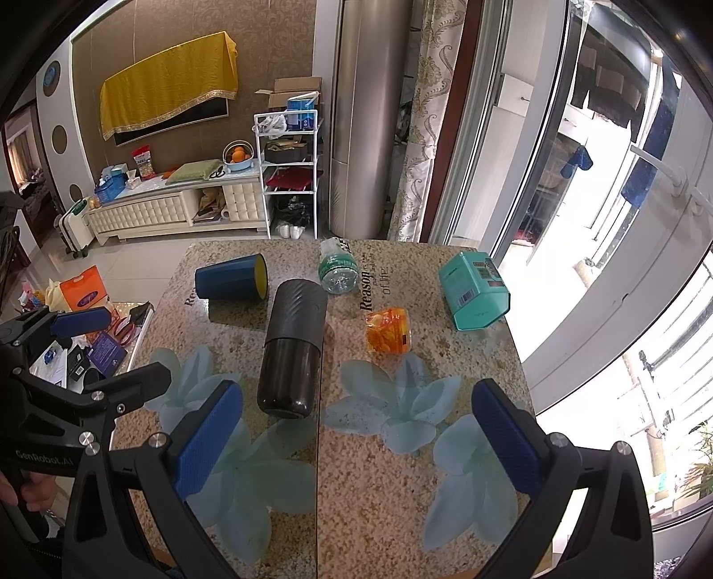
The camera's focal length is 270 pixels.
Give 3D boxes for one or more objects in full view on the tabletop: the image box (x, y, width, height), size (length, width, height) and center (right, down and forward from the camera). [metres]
1. black tumbler: [257, 279, 71, 139], [0.176, 0.069, 0.081], [-0.079, 0.083, 0.343] m
2. orange snack package: [366, 307, 45, 47], [0.057, 0.055, 0.067], [0.040, 0.068, 0.376] m
3. teal box: [439, 252, 71, 79], [0.101, 0.088, 0.101], [0.186, 0.008, 0.421] m
4. dark blue cup: [195, 254, 73, 47], [0.124, 0.056, 0.077], [-0.205, -0.006, 0.416] m

